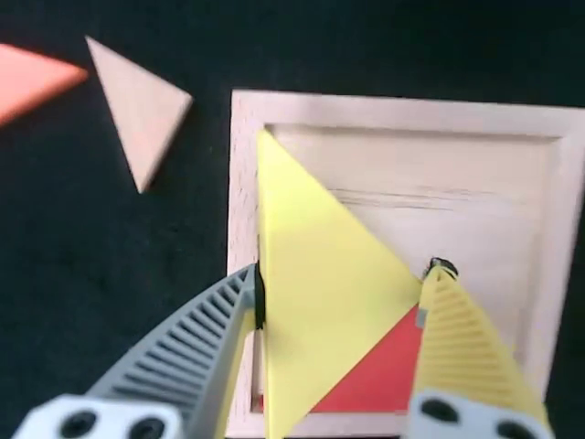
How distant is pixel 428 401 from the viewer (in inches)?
2.94

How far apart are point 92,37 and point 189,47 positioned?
0.096ft

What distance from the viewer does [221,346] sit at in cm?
9.3

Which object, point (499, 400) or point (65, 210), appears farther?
point (65, 210)

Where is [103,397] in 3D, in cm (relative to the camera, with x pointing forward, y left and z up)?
(7.8, 3.3, -3.4)

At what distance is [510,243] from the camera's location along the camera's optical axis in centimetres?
13.7

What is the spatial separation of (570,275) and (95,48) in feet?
0.563

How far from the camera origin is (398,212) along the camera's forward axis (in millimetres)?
135

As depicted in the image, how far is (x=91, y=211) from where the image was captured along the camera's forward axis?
0.133 meters

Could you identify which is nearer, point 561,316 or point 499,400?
point 499,400

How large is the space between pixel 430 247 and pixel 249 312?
2.54 inches

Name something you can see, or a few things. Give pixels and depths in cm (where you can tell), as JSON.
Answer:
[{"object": "yellow triangle", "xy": [311, 248]}, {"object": "tray", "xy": [411, 115], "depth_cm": 12.8}]

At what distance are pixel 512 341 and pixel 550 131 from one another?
0.072m

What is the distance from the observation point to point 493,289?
0.459 ft

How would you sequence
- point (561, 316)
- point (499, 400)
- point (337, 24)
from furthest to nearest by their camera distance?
point (561, 316) → point (337, 24) → point (499, 400)

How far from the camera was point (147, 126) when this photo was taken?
12.9 centimetres

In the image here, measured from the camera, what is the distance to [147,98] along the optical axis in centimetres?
12.8

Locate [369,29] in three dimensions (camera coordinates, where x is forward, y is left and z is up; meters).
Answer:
(0.125, -0.026, 0.055)
